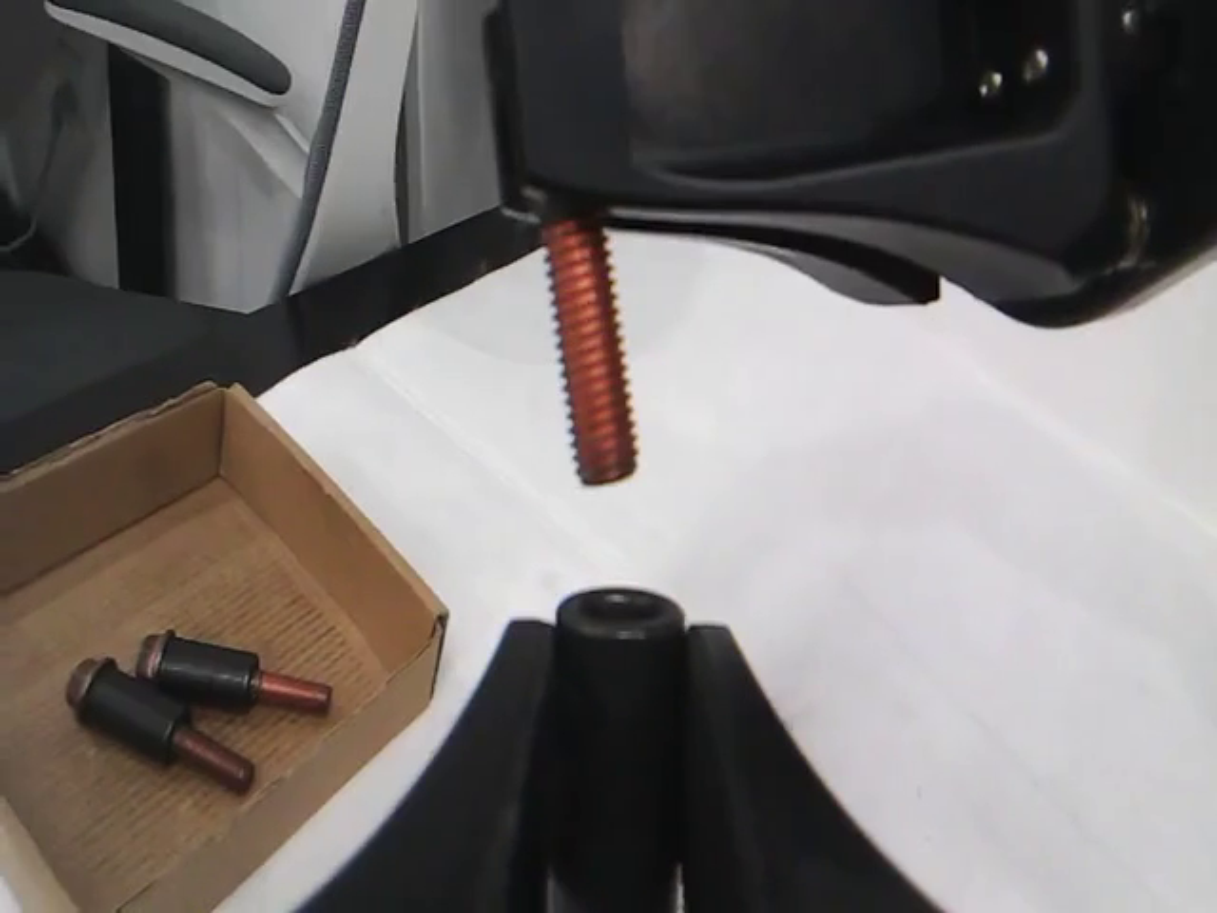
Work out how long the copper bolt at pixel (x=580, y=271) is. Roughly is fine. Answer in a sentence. A ruler laid along the copper bolt at pixel (x=580, y=271) would read about 3 cm.
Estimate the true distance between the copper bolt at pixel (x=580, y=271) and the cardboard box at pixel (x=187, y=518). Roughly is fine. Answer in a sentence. The vector from the copper bolt at pixel (x=580, y=271) to the cardboard box at pixel (x=187, y=518) has a length of 34 cm.
